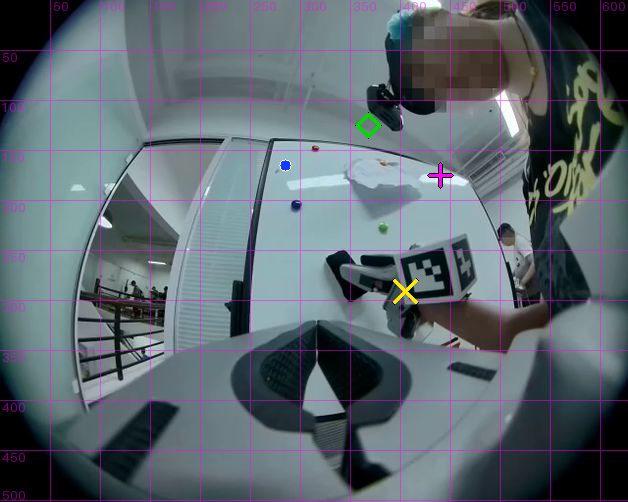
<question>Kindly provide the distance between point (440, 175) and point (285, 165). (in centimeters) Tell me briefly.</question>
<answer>About 65.4 centimeters, straight-line.</answer>
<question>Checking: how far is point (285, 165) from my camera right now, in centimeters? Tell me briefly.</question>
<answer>Depth: 41.5 centimeters.</answer>
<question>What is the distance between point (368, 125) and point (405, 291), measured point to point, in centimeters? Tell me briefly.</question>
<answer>roughly 221.4 centimeters</answer>
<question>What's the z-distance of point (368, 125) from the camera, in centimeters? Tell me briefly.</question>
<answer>About 151.7 centimeters from the camera.</answer>
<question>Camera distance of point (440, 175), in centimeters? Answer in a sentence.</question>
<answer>Point (440, 175) sits about 49.9 centimeters away.</answer>
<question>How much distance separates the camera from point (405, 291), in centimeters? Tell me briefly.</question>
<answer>Somewhere near 16.4 centimeters.</answer>
